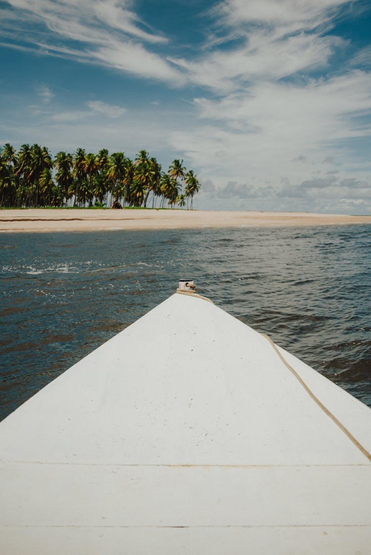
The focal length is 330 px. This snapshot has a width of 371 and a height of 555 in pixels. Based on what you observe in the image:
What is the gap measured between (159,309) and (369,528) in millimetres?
2805

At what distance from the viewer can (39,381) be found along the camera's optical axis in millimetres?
4293

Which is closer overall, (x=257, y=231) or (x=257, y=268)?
(x=257, y=268)

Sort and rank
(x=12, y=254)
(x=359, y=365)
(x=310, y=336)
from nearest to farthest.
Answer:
(x=359, y=365)
(x=310, y=336)
(x=12, y=254)

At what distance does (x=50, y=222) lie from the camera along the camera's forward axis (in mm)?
36312

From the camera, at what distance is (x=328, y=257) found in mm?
16297

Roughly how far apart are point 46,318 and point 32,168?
62.9 metres

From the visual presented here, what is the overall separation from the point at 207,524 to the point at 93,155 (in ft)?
233

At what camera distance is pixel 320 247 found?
20438 mm

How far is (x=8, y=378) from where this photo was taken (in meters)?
4.37

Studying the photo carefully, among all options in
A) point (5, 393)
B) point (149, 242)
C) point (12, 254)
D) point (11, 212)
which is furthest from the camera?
point (11, 212)

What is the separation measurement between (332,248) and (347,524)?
67.9 feet

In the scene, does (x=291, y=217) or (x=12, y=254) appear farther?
(x=291, y=217)

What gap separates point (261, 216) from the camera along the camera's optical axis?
165 ft

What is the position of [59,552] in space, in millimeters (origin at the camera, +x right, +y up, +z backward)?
(-522, -1137, -1375)

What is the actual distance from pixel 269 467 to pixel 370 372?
360 cm

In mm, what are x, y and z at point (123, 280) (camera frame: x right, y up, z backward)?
(-2035, -97, -10906)

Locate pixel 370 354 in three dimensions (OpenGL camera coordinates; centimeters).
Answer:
(292, -121, -525)

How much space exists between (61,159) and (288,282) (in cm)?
6512

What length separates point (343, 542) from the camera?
1.42m

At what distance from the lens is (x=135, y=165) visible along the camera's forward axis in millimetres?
70812

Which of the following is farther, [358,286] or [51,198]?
[51,198]
